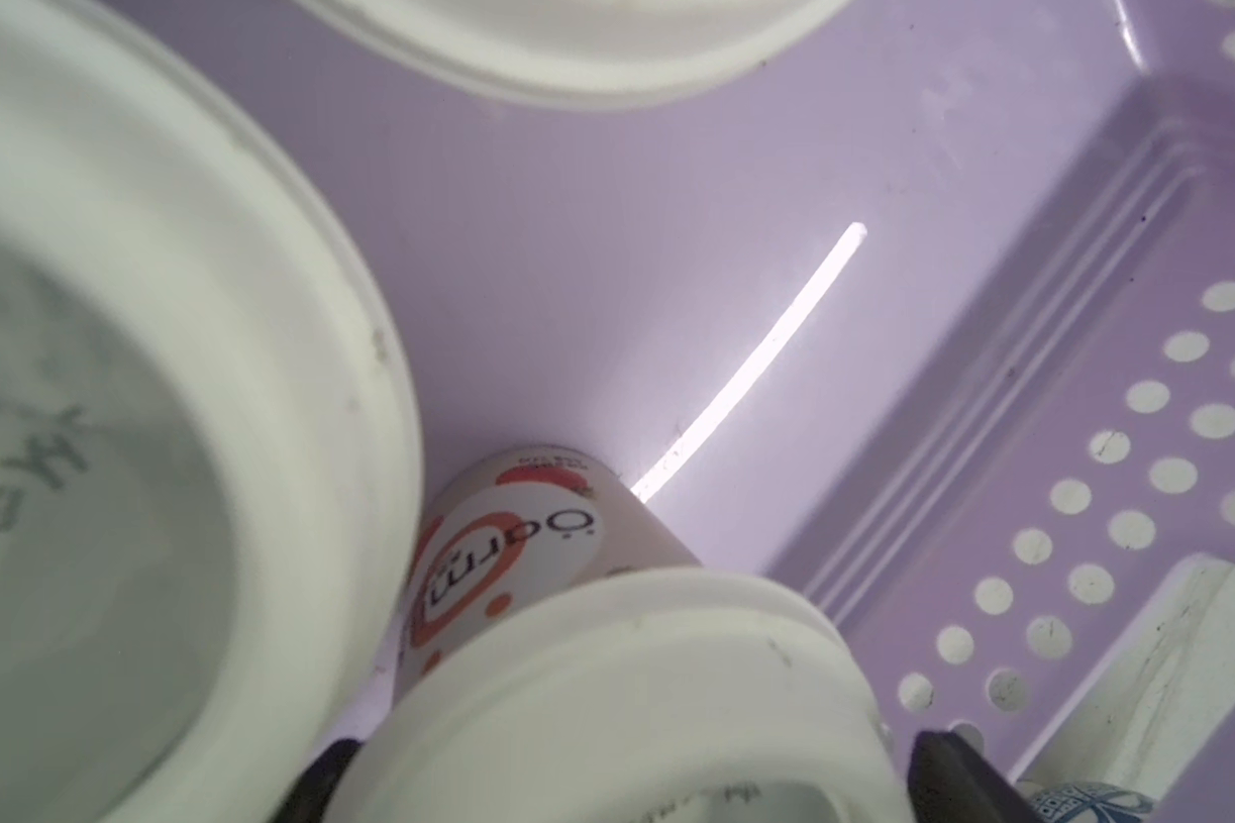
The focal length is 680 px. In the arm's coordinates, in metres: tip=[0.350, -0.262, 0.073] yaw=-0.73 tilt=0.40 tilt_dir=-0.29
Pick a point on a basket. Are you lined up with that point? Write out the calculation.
Basket: pixel (620, 239)
Spot straight below the gripper: (533, 563)
Offset right in the image ≈ 0.018 m
Offset up in the image ≈ 0.062 m
Image right, in the arm's axes = (cos(yaw), sin(yaw)) = (cos(-0.73), sin(-0.73)) = (0.745, -0.667)
Image up, in the arm's axes = (-sin(yaw), cos(yaw)) = (0.667, 0.745)
Move = offset right × image right + offset up × image up = 0.018 × (0.745, -0.667) + 0.062 × (0.667, 0.745) = (0.055, 0.034) m
New position = tip + move = (0.350, -0.262) + (0.055, 0.034) = (0.405, -0.228) m
Distance to move = √(0.055² + 0.034²) = 0.065 m
Lined up (within 0.02 m)? 0.065 ≥ 0.02, so no
